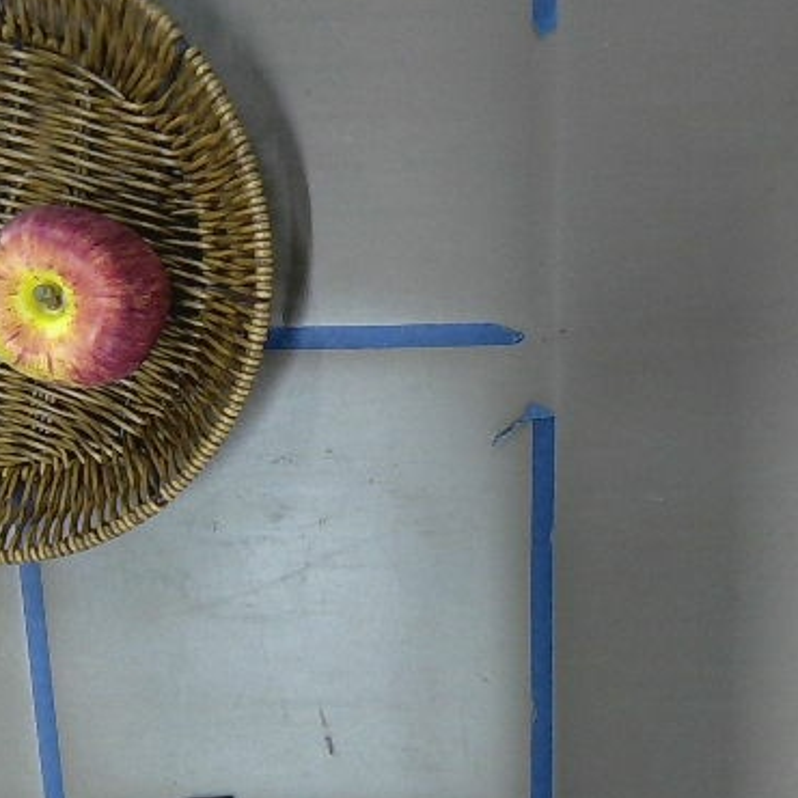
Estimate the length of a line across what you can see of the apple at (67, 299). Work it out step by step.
Actual span ≈ 6.5 cm
Edges: (30, 373), (108, 219)
Apparent span = sqrt((108 - 30)^2 + (373 - 219)^2) = 173 px
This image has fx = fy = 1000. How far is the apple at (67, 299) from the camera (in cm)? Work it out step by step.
Distance = focal length * actual span / apparent span = 1000 * 6.5 / 173 = 37.6 cm
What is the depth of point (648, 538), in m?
0.451
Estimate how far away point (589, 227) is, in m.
0.421
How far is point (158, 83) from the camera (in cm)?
39.3
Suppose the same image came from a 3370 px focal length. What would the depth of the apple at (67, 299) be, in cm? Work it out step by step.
Distance = focal length * actual span / apparent span = 3370 * 6.5 / 173 = 126.6 cm
